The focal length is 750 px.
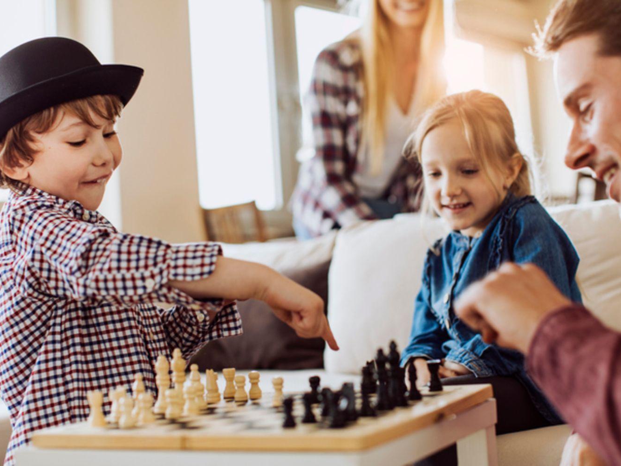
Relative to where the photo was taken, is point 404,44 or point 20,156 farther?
point 404,44

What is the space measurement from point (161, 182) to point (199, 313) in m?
2.36

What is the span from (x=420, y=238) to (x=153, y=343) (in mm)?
1059

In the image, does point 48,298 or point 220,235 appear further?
point 220,235

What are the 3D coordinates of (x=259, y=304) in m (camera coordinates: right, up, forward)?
(-0.17, -0.24, 2.58)

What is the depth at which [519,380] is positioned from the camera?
5.18 ft

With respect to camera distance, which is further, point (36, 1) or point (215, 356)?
point (36, 1)

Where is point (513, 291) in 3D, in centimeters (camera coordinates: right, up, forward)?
(22, -6, 83)

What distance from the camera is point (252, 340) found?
2539mm

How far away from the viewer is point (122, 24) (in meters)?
3.51

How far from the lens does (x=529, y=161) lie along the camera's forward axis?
1896mm

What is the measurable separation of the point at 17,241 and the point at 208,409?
0.46m

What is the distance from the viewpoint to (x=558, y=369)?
0.75m

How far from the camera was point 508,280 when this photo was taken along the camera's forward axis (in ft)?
2.75

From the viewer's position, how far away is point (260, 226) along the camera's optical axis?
13.8 feet

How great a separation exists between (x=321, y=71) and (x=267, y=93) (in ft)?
6.35

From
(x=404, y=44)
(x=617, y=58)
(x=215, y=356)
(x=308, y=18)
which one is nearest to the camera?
(x=617, y=58)

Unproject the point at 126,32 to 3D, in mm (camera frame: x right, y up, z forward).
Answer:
(-865, 940, 3527)

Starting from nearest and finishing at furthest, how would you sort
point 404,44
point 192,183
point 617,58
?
point 617,58, point 404,44, point 192,183

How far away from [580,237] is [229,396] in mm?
1197

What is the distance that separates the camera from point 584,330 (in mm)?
740

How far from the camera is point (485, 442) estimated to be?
1.18 meters

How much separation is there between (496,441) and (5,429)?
1248 mm
